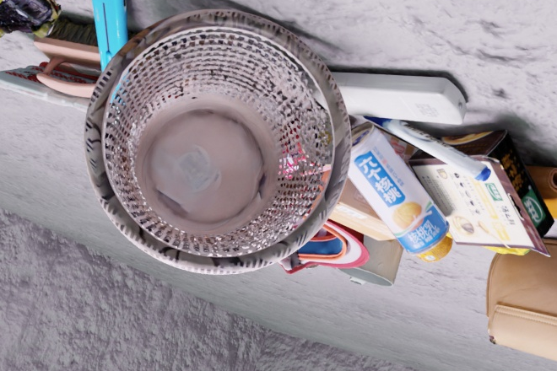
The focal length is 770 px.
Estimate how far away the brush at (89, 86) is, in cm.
81.7
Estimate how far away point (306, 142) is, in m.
0.81
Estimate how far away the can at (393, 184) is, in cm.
77.0
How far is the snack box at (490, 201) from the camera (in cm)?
75.3
